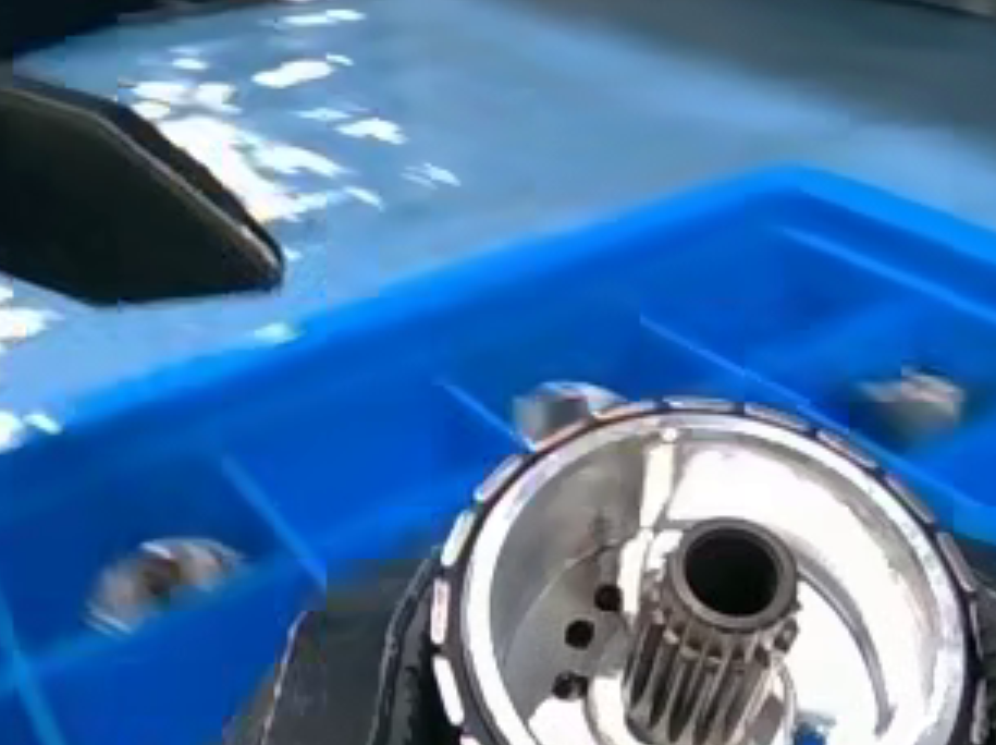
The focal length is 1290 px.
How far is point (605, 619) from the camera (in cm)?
8.5
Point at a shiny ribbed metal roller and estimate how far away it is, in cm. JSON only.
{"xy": [706, 681], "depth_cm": 7.6}
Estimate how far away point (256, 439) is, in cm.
29.1
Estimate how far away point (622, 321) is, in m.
0.329
